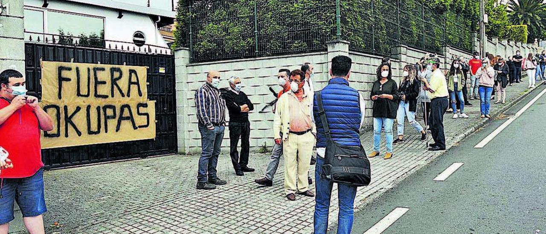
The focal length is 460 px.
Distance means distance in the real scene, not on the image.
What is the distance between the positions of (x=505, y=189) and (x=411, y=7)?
1028 cm

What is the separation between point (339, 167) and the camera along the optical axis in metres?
4.32

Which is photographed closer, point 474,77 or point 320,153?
point 320,153

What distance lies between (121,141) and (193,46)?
10.9ft

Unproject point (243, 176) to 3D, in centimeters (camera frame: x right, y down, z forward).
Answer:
(-54, 109, 848)

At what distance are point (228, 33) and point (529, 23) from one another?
4904cm

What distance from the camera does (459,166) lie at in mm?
8281

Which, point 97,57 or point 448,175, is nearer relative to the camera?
point 448,175

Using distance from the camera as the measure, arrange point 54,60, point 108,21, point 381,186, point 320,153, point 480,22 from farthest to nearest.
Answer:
point 480,22
point 108,21
point 54,60
point 381,186
point 320,153

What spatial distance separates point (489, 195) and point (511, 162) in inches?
87.2

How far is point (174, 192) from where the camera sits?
7.45 meters

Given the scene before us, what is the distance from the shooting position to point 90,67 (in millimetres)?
10219

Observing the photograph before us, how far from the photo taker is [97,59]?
410 inches

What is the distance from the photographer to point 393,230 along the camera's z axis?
5.27 metres

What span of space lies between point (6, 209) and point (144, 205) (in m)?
2.47

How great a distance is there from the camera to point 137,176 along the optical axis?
9.06m

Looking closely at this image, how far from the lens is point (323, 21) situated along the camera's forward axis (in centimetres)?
1132

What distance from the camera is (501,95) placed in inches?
667

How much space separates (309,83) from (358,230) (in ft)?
10.2

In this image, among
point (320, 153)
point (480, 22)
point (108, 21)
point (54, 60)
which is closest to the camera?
point (320, 153)

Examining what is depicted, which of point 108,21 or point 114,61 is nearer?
point 114,61

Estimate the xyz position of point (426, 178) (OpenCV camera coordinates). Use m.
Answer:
(2.53, 1.01, 7.66)

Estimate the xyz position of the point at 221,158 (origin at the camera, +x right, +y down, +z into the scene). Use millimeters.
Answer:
(-1234, 990, 11070)
